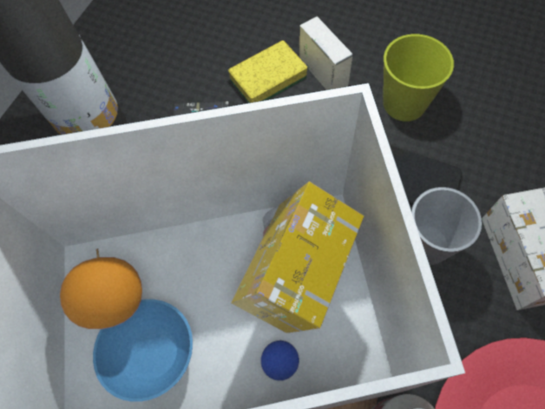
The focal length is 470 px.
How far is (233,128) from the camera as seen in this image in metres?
0.451

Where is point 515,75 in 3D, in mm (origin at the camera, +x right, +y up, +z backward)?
(370, 197, -704)

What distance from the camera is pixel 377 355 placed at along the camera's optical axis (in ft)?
1.779

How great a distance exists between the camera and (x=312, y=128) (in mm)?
474

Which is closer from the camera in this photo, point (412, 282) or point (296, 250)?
point (412, 282)

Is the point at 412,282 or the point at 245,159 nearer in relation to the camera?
the point at 412,282

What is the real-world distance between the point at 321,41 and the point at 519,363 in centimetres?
47.7

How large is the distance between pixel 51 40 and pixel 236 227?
11.55 inches

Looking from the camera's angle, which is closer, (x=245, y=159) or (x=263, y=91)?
(x=245, y=159)

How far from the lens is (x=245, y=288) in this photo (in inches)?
17.71

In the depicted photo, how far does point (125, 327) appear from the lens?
55.6cm

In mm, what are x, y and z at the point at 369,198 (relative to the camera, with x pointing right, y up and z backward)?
(100, 6, -484)

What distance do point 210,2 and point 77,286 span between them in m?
0.531

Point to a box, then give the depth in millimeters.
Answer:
(325,55), 651 millimeters

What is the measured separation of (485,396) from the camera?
0.515m

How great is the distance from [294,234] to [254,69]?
351 mm

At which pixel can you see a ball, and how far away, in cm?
(279, 360), 50.5 cm

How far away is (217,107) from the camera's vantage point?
26.37 inches

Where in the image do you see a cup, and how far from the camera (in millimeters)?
[414, 69], 671 millimeters

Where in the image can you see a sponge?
(268, 73)

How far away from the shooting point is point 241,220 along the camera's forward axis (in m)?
0.622
